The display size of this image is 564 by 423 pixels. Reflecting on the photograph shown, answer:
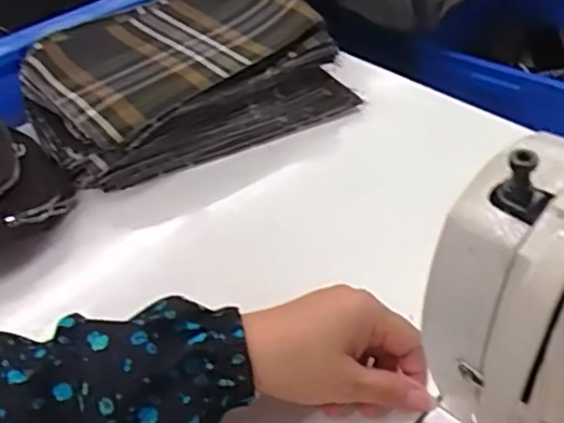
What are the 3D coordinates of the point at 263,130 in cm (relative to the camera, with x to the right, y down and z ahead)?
(-1.6, -7.6, 63.6)

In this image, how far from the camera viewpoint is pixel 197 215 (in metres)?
0.588

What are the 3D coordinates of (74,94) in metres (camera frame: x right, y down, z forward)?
(-0.172, -0.098, 0.584)

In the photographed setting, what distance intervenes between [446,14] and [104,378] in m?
1.278

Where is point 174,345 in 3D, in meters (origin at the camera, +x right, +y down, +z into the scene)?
(-0.057, 0.072, 0.366)

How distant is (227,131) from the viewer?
620 mm

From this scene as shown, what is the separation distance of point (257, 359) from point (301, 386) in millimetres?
31

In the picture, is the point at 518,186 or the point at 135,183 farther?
the point at 135,183

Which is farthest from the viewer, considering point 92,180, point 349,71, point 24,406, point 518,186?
point 349,71

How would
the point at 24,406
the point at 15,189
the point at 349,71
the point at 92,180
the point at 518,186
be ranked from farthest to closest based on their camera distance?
the point at 349,71 → the point at 92,180 → the point at 15,189 → the point at 24,406 → the point at 518,186

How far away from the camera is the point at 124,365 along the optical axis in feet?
1.169

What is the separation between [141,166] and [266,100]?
13.2cm

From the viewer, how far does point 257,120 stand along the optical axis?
2.073 feet

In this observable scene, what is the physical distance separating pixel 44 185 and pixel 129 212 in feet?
0.238

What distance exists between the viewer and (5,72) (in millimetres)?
643

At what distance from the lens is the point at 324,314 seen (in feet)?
1.308

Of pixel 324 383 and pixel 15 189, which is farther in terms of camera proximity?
pixel 15 189

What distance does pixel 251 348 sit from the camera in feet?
1.262

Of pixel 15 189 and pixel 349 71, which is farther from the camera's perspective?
pixel 349 71

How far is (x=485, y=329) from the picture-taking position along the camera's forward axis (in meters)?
0.251

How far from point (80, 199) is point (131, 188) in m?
0.042

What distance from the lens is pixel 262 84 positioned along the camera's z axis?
24.93 inches

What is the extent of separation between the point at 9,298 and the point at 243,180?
21.2cm
